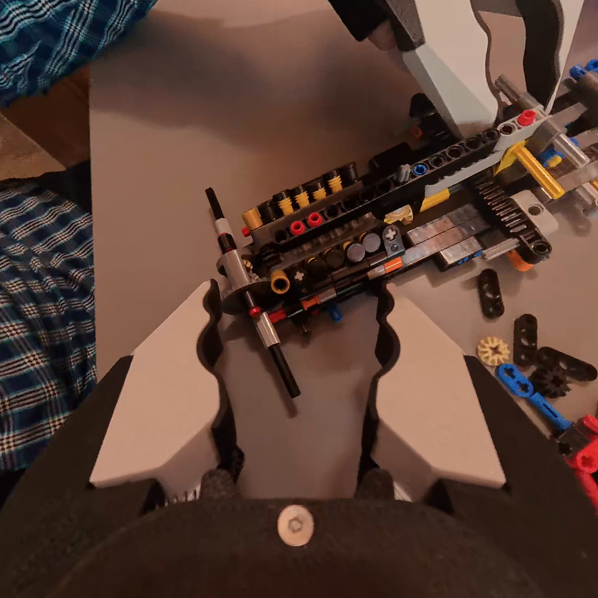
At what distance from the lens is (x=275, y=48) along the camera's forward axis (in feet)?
0.69

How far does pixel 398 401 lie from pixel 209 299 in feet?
0.25

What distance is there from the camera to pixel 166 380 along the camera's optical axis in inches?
3.14

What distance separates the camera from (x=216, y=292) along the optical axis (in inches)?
4.93

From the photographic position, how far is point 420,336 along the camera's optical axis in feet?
0.32

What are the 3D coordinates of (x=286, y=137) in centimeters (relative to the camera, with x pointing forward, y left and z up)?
(18.8, 0.8, 9.5)

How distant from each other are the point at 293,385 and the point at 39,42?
262 mm

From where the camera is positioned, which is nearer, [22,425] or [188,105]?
[22,425]

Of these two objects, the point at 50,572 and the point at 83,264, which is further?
the point at 83,264

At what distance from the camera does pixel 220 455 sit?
0.07 metres

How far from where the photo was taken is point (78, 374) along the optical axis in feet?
0.67

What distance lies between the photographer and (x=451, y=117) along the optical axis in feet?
0.45

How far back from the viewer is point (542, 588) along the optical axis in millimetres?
44

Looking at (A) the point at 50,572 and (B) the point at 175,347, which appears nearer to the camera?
(A) the point at 50,572

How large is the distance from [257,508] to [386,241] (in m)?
0.11

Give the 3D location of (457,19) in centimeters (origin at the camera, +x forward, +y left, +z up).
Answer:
(11.3, -5.6, 9.7)

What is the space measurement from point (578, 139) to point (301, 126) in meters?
0.14
